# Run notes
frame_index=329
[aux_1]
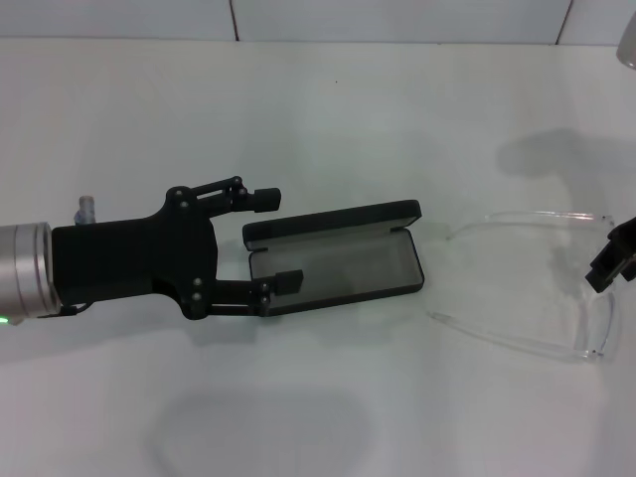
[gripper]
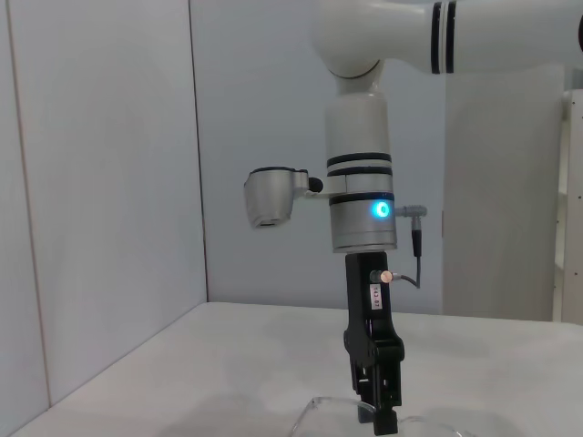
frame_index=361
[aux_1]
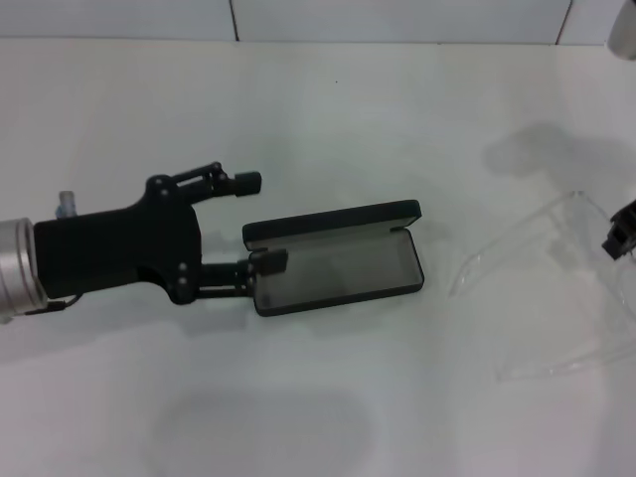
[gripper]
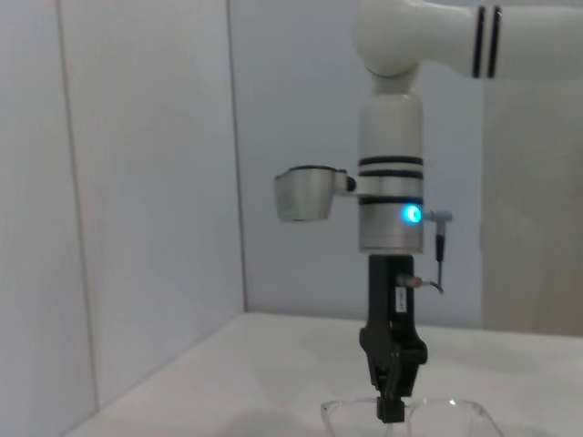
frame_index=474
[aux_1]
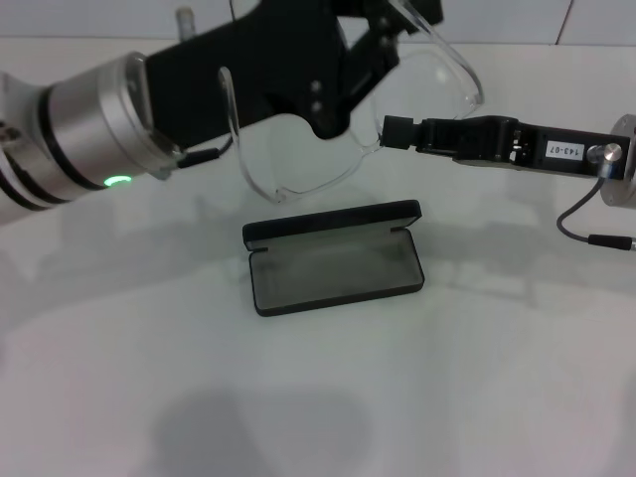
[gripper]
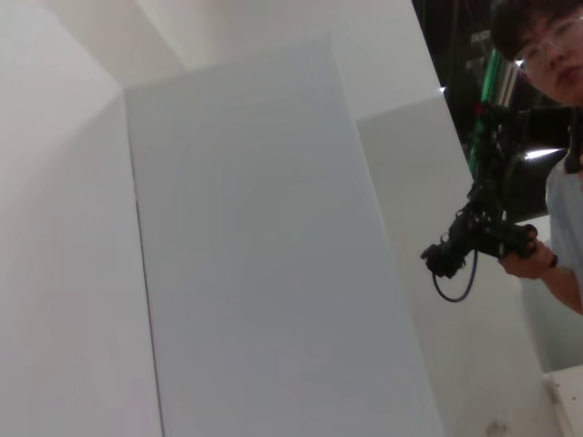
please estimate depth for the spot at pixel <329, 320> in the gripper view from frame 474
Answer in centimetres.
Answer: 83.5 cm
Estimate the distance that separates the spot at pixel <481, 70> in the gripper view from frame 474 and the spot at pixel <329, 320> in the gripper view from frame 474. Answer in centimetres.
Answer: 579.6 cm
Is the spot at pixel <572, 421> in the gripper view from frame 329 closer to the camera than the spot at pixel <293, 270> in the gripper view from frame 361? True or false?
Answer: True
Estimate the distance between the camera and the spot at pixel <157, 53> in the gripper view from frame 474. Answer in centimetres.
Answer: 144.1 cm
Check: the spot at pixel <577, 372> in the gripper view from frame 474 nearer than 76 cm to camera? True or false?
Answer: False
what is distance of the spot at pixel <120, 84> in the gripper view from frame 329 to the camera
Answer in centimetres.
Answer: 71.6 cm
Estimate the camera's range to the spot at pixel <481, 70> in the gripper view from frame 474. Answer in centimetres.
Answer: 597.4 cm
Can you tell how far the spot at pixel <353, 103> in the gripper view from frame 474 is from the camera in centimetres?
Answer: 216.0 cm
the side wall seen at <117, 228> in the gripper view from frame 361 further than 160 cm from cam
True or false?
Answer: False
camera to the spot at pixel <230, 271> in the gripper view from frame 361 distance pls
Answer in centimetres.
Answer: 92.4 cm
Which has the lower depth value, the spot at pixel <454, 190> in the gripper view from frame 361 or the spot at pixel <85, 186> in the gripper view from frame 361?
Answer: The spot at pixel <85, 186> in the gripper view from frame 361
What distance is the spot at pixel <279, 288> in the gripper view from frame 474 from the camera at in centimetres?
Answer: 86.5 cm
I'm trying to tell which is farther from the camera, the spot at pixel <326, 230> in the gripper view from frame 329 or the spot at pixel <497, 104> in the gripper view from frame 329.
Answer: The spot at pixel <497, 104> in the gripper view from frame 329
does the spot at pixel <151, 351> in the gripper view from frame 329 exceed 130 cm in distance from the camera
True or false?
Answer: False
